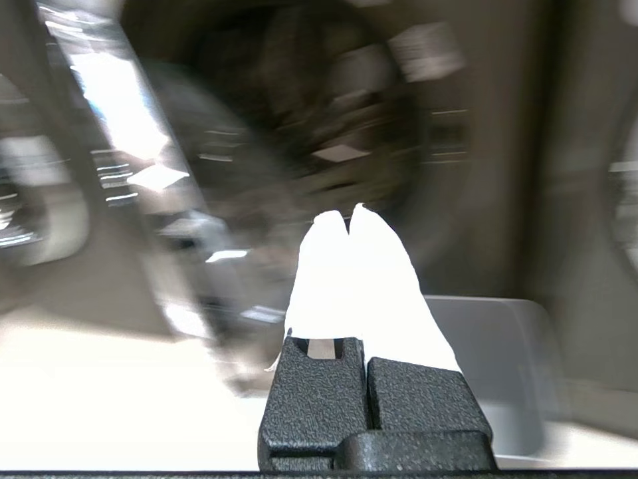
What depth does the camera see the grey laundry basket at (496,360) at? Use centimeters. 78.8 centimeters
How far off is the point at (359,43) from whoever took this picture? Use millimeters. 513 millimeters
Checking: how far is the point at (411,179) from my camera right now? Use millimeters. 611 millimeters
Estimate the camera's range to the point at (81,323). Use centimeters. 126.2 centimeters
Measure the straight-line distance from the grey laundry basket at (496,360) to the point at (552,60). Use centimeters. 52.8 centimeters
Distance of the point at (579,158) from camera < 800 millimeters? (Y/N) Y
